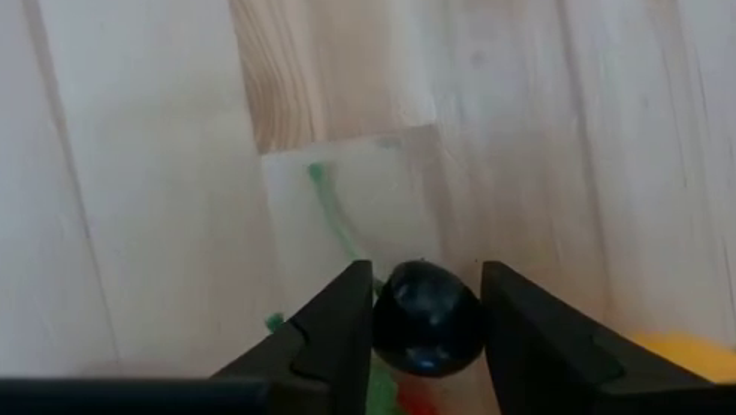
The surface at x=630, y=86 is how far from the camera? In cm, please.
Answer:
11cm
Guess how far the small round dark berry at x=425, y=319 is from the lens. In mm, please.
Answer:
97mm
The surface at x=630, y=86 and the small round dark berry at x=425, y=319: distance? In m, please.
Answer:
0.07m
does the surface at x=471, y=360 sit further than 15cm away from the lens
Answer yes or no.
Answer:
no
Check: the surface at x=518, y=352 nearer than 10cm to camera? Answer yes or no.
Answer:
yes
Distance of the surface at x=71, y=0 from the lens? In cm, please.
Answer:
11cm
